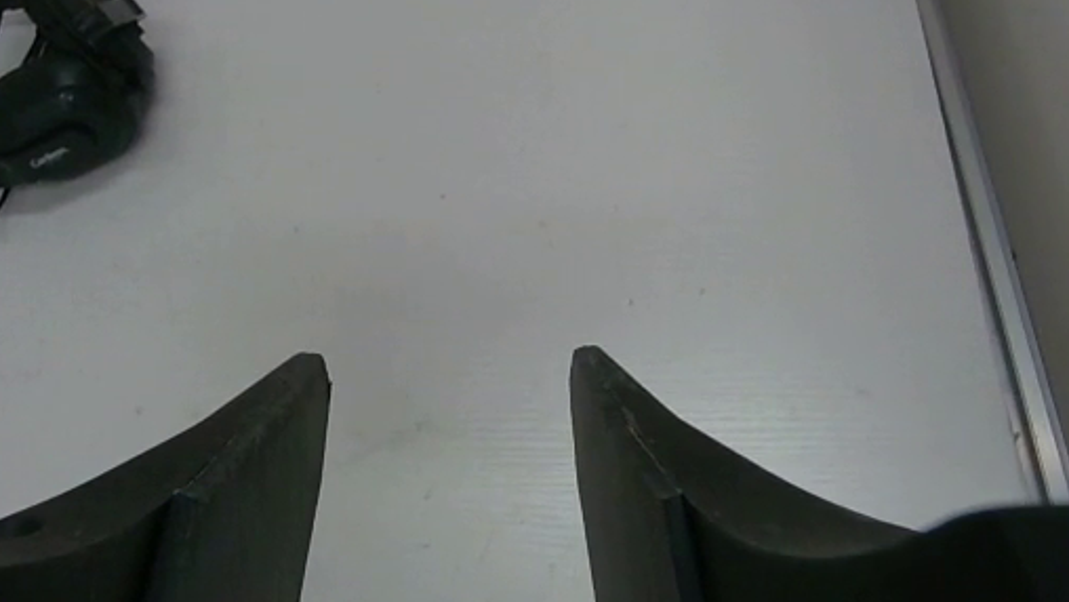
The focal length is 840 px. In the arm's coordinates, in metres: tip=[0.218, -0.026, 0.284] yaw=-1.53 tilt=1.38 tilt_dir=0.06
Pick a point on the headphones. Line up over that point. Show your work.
Headphones: at (64, 114)
Spot straight below the gripper: (536, 580)
Gap right in the image: about -0.256 m
Gap up in the image: about 0.248 m
Image right, in the arm's axes = (cos(yaw), sin(yaw)) = (cos(-1.53), sin(-1.53)) = (0.041, -0.999)
Image up, in the arm's axes = (-sin(yaw), cos(yaw)) = (0.999, 0.041)
Move = gap right * image right + gap up * image up = -0.256 * (0.041, -0.999) + 0.248 * (0.999, 0.041) = (0.237, 0.266) m
Target = tip + move = (0.218, -0.026) + (0.237, 0.266) = (0.455, 0.240) m
Length of the move = sqrt(0.237^2 + 0.266^2) = 0.356 m
Lined up before moving (within 0.02 m)? 0.356 >= 0.02, so no
